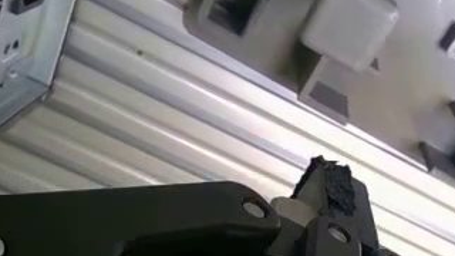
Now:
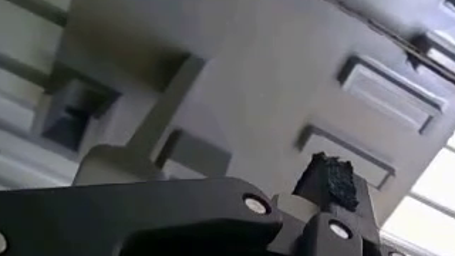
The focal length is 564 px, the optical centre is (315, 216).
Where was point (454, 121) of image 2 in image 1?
out of view
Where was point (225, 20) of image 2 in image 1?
out of view
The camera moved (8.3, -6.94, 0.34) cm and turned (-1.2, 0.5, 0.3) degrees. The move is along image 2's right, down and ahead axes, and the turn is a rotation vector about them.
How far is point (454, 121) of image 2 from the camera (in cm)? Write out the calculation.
Match in image 1: out of view, so can't triangulate
Estimated depth: about 32.5 cm
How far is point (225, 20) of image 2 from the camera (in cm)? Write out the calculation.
Match in image 1: out of view, so can't triangulate
Estimated depth: about 29.6 cm
